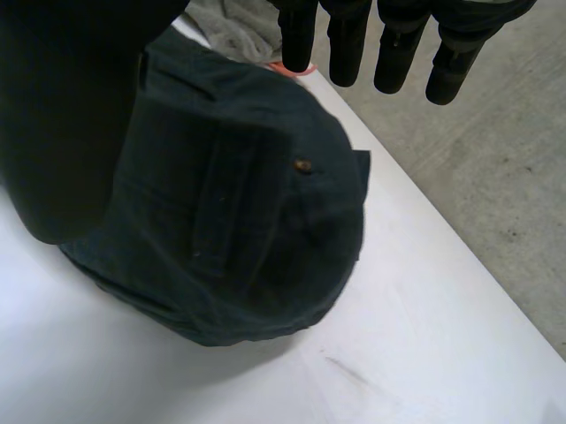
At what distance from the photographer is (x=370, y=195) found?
53.7 centimetres

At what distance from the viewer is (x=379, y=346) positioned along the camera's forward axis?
318mm

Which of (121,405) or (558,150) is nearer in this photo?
(121,405)

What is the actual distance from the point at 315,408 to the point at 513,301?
56.0cm

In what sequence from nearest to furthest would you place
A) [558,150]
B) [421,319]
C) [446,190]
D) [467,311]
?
[421,319], [467,311], [558,150], [446,190]

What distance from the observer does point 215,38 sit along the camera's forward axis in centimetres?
53.9

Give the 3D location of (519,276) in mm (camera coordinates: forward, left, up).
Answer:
(622, -432, -121)

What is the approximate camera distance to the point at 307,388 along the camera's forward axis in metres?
0.246

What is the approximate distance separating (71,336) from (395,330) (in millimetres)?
285

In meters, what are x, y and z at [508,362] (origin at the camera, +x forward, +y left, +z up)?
(0.449, -0.297, -0.200)

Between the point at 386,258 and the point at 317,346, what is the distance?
0.192 metres

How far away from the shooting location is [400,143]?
76.0 cm

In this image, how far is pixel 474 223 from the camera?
26.32 inches

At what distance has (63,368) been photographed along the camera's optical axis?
174 millimetres

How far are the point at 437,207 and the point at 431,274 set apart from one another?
0.895ft

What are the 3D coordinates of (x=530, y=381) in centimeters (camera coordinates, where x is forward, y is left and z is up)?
(45.4, -32.9, -22.7)

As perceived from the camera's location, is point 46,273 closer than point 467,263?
Yes

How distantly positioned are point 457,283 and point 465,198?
0.227 metres

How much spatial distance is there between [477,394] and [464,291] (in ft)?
0.596

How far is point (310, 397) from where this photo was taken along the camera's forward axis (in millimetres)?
243

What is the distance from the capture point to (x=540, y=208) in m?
0.597

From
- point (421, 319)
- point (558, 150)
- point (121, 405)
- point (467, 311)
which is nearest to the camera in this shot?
point (121, 405)

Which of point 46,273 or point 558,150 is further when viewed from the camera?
point 558,150
